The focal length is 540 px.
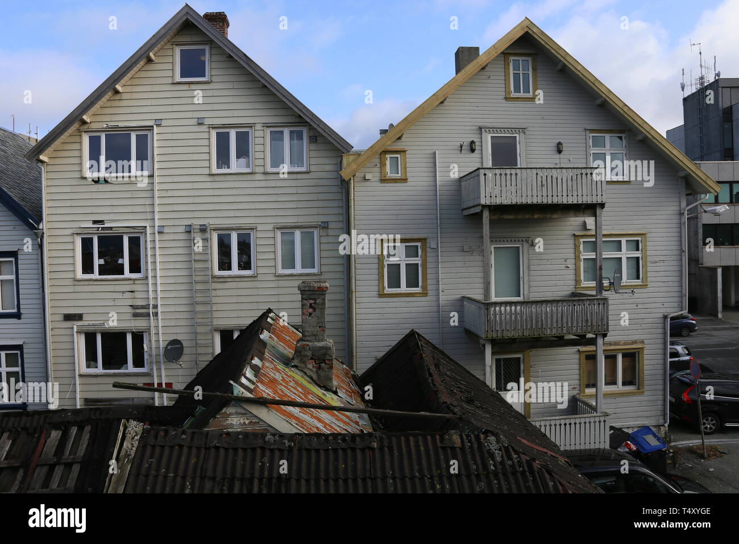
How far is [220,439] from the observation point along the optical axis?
227 inches

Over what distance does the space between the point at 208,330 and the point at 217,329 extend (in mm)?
231

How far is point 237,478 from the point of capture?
5.41 meters

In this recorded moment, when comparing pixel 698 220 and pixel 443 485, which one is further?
pixel 698 220

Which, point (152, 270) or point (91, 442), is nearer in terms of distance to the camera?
point (91, 442)

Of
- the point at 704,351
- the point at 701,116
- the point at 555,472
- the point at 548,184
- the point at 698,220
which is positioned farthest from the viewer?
the point at 701,116

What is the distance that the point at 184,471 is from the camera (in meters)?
5.41

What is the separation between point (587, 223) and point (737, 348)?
16.9 meters

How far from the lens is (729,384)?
1652 cm

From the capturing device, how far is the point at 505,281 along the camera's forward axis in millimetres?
15578

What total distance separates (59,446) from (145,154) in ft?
37.4

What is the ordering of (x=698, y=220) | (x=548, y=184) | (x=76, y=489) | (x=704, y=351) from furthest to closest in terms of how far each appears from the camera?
(x=698, y=220), (x=704, y=351), (x=548, y=184), (x=76, y=489)

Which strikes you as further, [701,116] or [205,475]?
[701,116]

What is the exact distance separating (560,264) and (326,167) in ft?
24.1

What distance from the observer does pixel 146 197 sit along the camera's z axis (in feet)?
49.1

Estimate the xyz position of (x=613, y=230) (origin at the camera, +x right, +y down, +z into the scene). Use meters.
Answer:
(7.15, -1.22, 15.71)

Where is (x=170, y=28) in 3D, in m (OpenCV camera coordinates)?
(-5.40, -6.60, 14.55)

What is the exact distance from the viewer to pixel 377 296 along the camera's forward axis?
15.0m

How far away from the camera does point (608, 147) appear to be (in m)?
15.8

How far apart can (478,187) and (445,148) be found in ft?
6.65

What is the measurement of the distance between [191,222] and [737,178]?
3487 cm

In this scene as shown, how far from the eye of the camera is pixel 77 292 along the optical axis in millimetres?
14984
